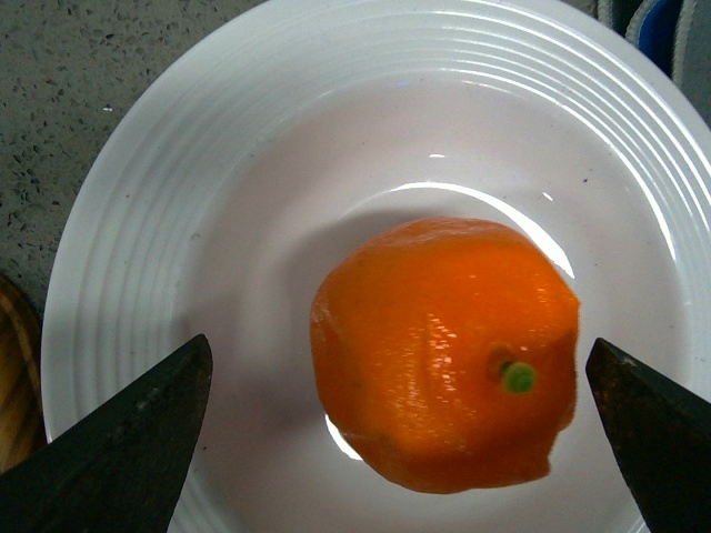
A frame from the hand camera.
Of the plate at <146, 222> and pixel <433, 341>, the one sitting further away is the plate at <146, 222>.
From the viewpoint of this photo, pixel <198, 354> is 9.3 cm away.
Between the orange at <444, 355> and pixel <279, 251>, the greater distance from the camera belongs to pixel <279, 251>.
Measured from the camera, pixel <121, 199> is 11.4 cm away.
